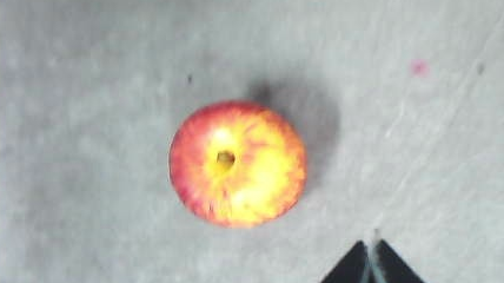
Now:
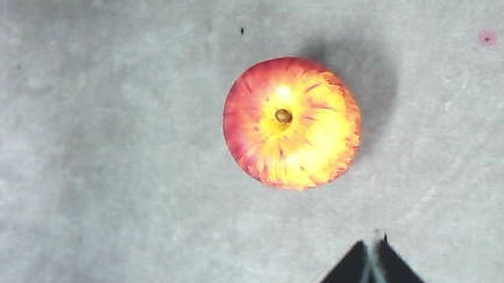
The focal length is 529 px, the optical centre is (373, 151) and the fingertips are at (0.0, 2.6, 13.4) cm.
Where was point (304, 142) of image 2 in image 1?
[246, 181]
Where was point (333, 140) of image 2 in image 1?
[275, 176]
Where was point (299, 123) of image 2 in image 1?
[240, 162]
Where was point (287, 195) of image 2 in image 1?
[243, 232]
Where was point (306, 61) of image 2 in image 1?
[245, 103]
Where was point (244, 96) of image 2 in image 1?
[186, 141]
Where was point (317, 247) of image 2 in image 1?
[276, 281]
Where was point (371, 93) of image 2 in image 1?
[315, 128]
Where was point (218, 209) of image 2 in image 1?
[178, 252]
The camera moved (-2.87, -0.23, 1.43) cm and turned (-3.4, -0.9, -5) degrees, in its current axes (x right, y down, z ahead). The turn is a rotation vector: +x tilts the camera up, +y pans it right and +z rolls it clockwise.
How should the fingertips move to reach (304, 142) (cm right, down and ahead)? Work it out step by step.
Match in image 1: (246, 181)
Lens distortion: small
Corrected for the turn = (246, 181) rotated by (3.4, 0.9, 5) degrees = (254, 139)
Disparity in x = 254 - 304 = -50 px
Pixels from centre = 254 - 373 = -119 px
Depth = (focal length × move right - pixels from centre × move ahead) / disparity = (529 × (-2.87) - (-119) × 1.43) / (-50) = (-1518.23 - (-170.17)) / (-50) = -1348.06 / (-50) = 27.0 cm
Right of the camera = (x - centre x) × depth / focal length = (304 - 373) × 27.0 / 529 = -3.5 cm
Down from the camera = (y - centre y) × depth / focal length = (142 - 151) × 27.0 / 529 = -0.5 cm
Offset = (right, down, depth) - fingertips = (-3.5, -0.5, 27.0) - (0.0, 2.6, 13.4) = (-3.5, -3.1, 13.6) cm
Would the fingertips close on that exact spot? no
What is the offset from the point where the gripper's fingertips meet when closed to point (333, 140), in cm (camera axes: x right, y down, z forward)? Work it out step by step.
Match in image 1: (275, 176)
Lens distortion: small
Corrected for the turn = (275, 176) rotated by (3.4, 0.9, 5) degrees = (283, 136)
Disparity in x = 283 - 333 = -50 px
Pixels from centre = 283 - 373 = -90 px
Depth = (focal length × move right - pixels from centre × move ahead) / disparity = (529 × (-2.87) - (-90) × 1.43) / (-50) = (-1518.23 - (-128.7)) / (-50) = -1389.53 / (-50) = 27.8 cm
Right of the camera = (x - centre x) × depth / focal length = (333 - 373) × 27.8 / 529 = -2.1 cm
Down from the camera = (y - centre y) × depth / focal length = (140 - 151) × 27.8 / 529 = -0.6 cm
Offset = (right, down, depth) - fingertips = (-2.1, -0.6, 27.8) - (0.0, 2.6, 13.4) = (-2.1, -3.2, 14.4) cm
Would the fingertips close on that exact spot? no
